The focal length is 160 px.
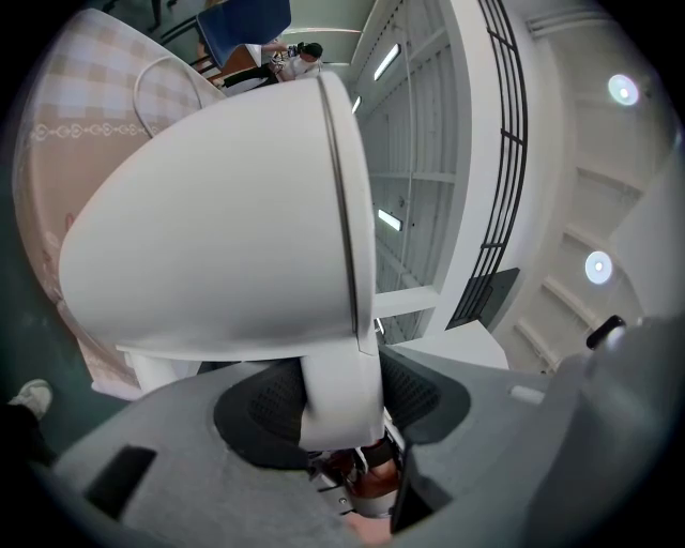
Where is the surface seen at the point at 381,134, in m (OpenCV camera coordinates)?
(0.947, -3.346, 3.213)

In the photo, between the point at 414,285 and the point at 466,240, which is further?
the point at 414,285

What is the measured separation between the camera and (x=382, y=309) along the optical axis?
1.95 meters

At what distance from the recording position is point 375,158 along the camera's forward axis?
3.92 m

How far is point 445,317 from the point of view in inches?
91.65

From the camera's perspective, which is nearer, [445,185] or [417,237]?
[445,185]

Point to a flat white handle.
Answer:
[340,397]

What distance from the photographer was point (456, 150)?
1.47m

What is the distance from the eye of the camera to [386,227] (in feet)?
13.60

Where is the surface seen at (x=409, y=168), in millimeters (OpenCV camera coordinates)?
(1228, -1890, 2576)

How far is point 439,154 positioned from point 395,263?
2430 millimetres

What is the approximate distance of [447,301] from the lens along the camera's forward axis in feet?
6.95

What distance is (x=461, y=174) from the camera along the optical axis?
4.238 feet

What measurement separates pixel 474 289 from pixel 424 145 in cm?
258.1

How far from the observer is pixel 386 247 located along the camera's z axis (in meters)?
4.36

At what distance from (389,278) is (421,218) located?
6.996ft

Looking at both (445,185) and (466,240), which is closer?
(466,240)

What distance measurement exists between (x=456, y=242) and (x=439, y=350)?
1804 mm
